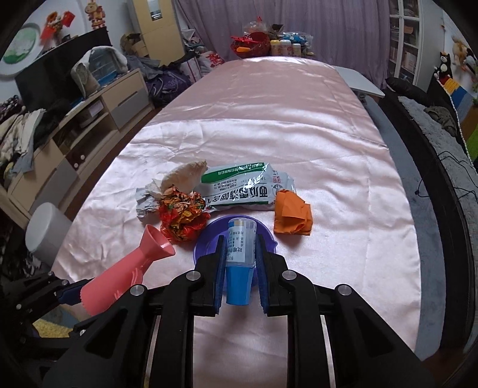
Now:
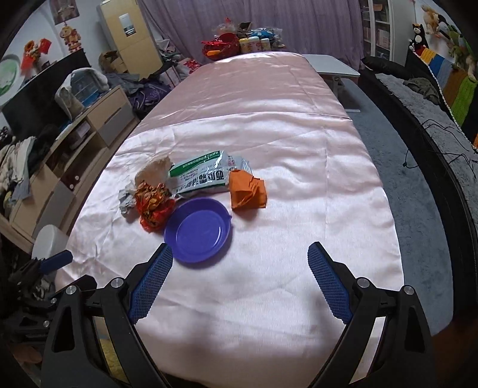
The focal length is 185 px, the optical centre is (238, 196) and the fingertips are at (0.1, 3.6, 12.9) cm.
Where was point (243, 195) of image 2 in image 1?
[294, 222]
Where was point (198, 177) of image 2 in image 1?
[237, 190]
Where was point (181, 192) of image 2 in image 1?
[215, 204]
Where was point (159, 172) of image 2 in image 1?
[192, 178]
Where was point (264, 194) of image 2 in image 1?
[311, 221]
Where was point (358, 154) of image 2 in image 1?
[395, 187]
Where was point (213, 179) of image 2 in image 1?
[256, 195]
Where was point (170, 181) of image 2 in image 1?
[201, 188]
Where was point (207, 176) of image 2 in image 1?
[248, 190]
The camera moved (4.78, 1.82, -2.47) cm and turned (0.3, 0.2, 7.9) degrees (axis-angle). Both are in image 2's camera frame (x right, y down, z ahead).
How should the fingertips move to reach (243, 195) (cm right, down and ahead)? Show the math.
Match in image 1: (294, 222)
Lens distortion: small
Corrected for the turn = (294, 222) rotated by (-0.3, -0.2, -7.9) degrees = (296, 215)
Parallax in x = 296 - 243 = 53 px
Pixels from centre = 296 - 238 = 58 px
Depth = (focal length × move right - pixels from centre × move ahead) / parallax = (185 × 4.78 - 58 × (-2.47)) / 53 = (884.3 - (-143.26)) / 53 = 1027.56 / 53 = 19.4 cm
Right of the camera = (x - centre x) × depth / focal length = (243 - 238) × 19.4 / 185 = 0.5 cm
Down from the camera = (y - centre y) × depth / focal length = (195 - 196) × 19.4 / 185 = -0.1 cm
From the fingertips = (right, down, depth) - fingertips = (0.5, -0.1, 19.4) - (0.1, 3.6, 12.9) = (0.4, -3.7, 6.5) cm
Between the fingers? no
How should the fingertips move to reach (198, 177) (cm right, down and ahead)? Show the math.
Match in image 1: (237, 190)
Lens distortion: small
Corrected for the turn = (237, 190) rotated by (-0.3, -0.2, -7.9) degrees = (236, 191)
Parallax in x = 236 - 198 = 38 px
Pixels from centre = 236 - 238 = -2 px
Depth = (focal length × move right - pixels from centre × move ahead) / parallax = (185 × 4.78 - (-2) × (-2.47)) / 38 = (884.3 - 4.94) / 38 = 879.36 / 38 = 23.1 cm
Right of the camera = (x - centre x) × depth / focal length = (198 - 238) × 23.1 / 185 = -5.0 cm
Down from the camera = (y - centre y) × depth / focal length = (177 - 196) × 23.1 / 185 = -2.4 cm
From the fingertips = (right, down, depth) - fingertips = (-5.0, -2.4, 23.1) - (0.1, 3.6, 12.9) = (-5.1, -6.0, 10.2) cm
Between the fingers? no
